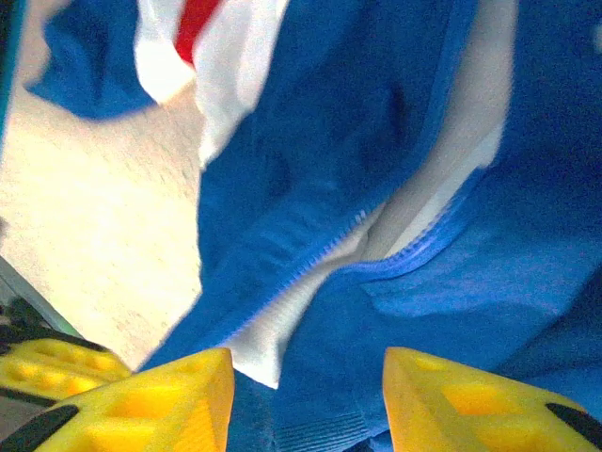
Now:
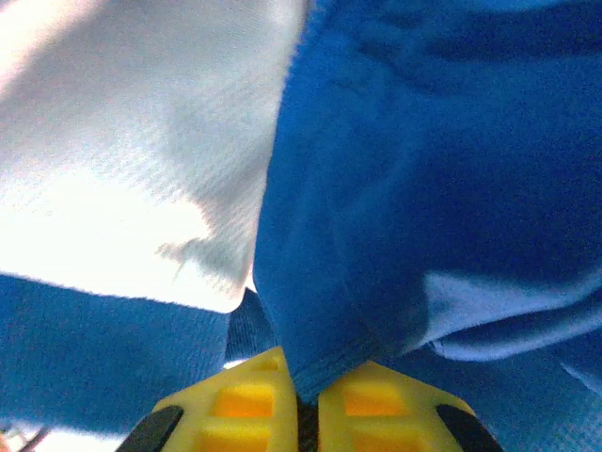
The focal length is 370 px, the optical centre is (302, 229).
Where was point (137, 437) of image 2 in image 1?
on the gripper
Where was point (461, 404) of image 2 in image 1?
on the gripper
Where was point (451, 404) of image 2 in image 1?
on the gripper
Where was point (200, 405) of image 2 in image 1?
on the gripper
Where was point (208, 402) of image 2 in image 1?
on the gripper
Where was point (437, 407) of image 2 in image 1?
on the gripper
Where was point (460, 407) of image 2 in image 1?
on the gripper
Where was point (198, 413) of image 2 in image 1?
on the gripper
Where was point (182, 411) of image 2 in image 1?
on the gripper
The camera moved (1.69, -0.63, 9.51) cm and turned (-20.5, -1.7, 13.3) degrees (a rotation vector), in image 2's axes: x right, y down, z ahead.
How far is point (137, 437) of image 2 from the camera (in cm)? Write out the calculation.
In image 1: it moves with the camera, so can't triangulate
Estimated depth: about 5.6 cm
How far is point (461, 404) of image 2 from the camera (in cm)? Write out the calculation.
In image 1: it moves with the camera, so can't triangulate
Estimated depth: about 6.4 cm
